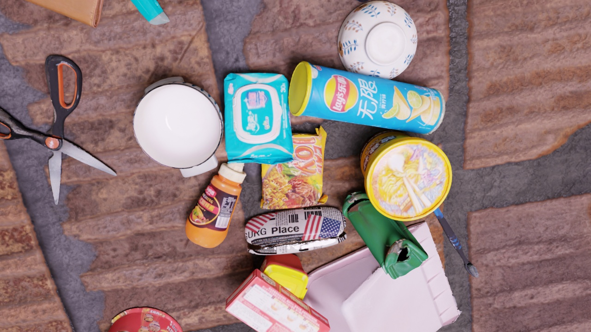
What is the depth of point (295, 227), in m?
0.639
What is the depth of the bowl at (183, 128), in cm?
58.4
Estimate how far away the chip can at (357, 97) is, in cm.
58.6
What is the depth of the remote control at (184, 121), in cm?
63.2
